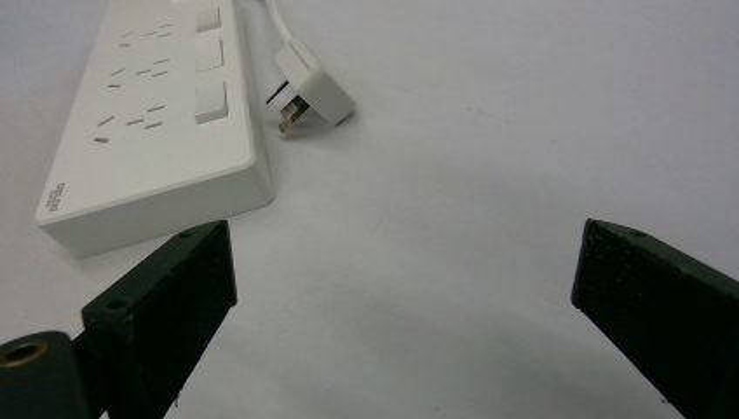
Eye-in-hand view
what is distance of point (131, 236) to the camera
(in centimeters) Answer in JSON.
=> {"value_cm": 15.5}
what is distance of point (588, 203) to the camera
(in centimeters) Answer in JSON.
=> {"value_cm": 14.7}
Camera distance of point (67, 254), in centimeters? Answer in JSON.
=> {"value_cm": 16.0}
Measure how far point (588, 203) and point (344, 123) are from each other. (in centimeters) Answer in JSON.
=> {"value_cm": 11.6}
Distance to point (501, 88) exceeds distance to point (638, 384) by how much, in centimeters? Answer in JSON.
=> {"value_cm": 8.9}
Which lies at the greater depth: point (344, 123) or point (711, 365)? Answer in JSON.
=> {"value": "point (344, 123)"}
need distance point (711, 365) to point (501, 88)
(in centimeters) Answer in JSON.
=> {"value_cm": 16.1}
